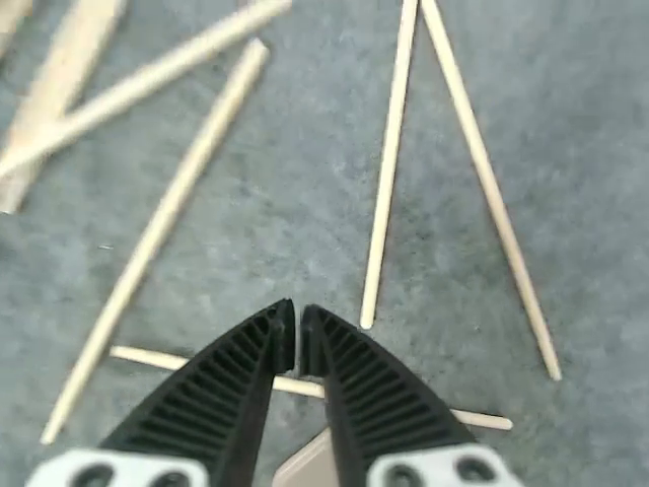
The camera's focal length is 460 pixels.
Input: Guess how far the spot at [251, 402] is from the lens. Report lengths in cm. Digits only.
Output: 9.7
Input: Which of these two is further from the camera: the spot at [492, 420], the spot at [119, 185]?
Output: spot at [492, 420]
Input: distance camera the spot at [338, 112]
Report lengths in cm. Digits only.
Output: 19.7
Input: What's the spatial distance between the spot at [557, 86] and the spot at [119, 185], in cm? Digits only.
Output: 19.7
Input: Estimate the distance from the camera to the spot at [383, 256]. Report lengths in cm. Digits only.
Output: 21.2
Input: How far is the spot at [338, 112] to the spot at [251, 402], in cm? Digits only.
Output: 13.6
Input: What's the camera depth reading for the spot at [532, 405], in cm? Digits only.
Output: 24.0
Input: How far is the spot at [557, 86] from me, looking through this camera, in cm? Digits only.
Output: 21.0
